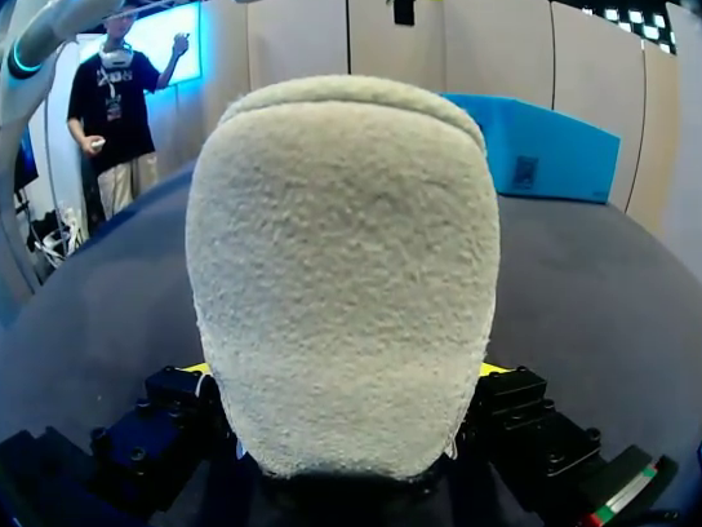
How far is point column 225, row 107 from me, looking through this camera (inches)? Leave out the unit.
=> 61.3
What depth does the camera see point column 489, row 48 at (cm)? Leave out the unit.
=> 117.7
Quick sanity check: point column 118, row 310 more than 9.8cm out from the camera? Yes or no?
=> Yes
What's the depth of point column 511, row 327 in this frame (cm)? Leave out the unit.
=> 15.0
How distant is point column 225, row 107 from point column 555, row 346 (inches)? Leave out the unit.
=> 82.8
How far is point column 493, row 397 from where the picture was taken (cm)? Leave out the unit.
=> 6.3
